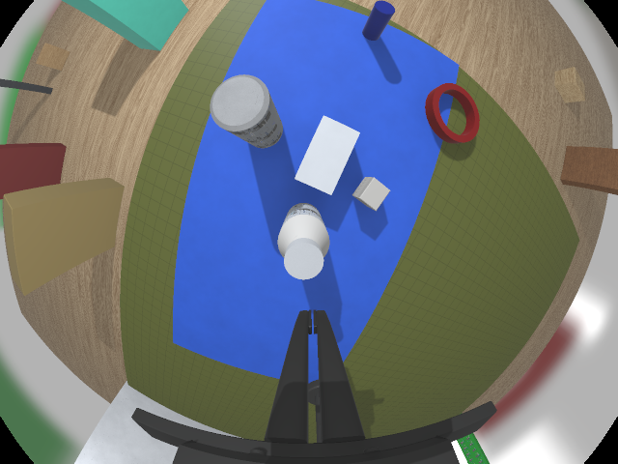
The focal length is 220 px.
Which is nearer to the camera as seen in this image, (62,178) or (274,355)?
(274,355)

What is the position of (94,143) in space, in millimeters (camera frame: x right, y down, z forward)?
(-1586, -652, 1010)

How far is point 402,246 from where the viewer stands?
333mm

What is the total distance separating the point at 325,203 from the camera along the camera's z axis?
0.313m

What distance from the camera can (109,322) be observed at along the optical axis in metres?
1.390

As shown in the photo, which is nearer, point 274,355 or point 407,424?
point 274,355

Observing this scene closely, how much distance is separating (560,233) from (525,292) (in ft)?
0.698

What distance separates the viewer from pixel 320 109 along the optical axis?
280 millimetres

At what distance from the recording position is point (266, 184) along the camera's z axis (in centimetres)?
30.4

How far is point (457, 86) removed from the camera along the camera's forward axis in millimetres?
245

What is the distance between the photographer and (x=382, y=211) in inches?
12.52

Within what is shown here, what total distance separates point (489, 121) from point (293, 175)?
0.374 metres

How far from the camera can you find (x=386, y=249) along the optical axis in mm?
333

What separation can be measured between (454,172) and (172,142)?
0.452 meters

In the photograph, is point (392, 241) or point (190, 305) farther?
point (190, 305)

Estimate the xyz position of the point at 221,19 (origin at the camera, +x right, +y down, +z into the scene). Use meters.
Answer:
(-0.144, -0.350, 0.230)

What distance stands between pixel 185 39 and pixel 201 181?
4.679ft
